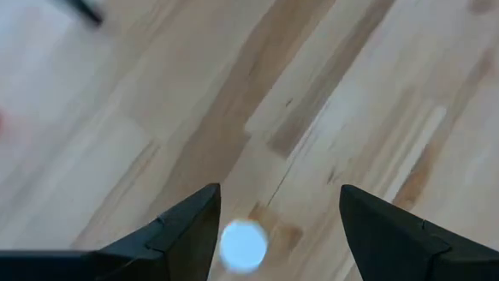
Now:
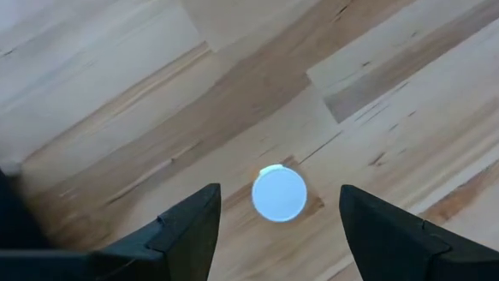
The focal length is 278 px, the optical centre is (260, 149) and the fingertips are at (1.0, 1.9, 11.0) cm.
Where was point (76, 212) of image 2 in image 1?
out of view
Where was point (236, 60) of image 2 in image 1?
[182, 144]
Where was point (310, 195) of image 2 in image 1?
[285, 231]
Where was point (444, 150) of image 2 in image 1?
[385, 144]
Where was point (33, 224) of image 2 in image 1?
out of view
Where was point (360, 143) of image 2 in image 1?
[311, 168]
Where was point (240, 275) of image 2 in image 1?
out of view
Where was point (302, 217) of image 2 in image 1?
[287, 252]
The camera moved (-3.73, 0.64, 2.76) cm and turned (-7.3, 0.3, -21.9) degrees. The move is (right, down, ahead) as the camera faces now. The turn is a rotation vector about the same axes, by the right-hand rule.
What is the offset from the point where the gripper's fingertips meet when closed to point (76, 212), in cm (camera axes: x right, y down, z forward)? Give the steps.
Match in image 1: out of view, so can't triangulate
Estimated depth ≈ 19.4 cm
Right of the camera ≈ -13.0 cm
Down from the camera ≈ 4.4 cm
From the fingertips = (right, down, depth) - fingertips = (-13.0, 4.4, 19.4) - (1.0, 1.9, 11.0) = (-14.0, 2.5, 8.4) cm
Would closing now pinch that exact spot? no
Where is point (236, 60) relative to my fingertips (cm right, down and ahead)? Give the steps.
Match in image 1: (182, 144)
Lens distortion: small
With the camera's turn undone = (182, 144) rotated by (7.3, -0.3, 21.9) degrees = (194, 79)
Disparity in x = 194 - 236 = -42 px
Pixels from centre = 194 - 260 = -66 px
Depth = (focal length * move right - pixels from centre * move ahead) / disparity = (278 * (-3.73) - (-66) * 2.76) / (-42) = (-1036.94 - (-182.16)) / (-42) = -854.78 / (-42) = 20.4 cm
Right of the camera = (x - centre x) * depth / focal length = (236 - 260) * 20.4 / 278 = -1.8 cm
Down from the camera = (y - centre y) * depth / focal length = (60 - 149) * 20.4 / 278 = -6.5 cm
From the fingertips = (right, down, depth) - fingertips = (-1.8, -6.5, 20.4) - (1.0, 1.9, 11.0) = (-2.8, -8.4, 9.4) cm
Would closing now pinch that exact spot? no
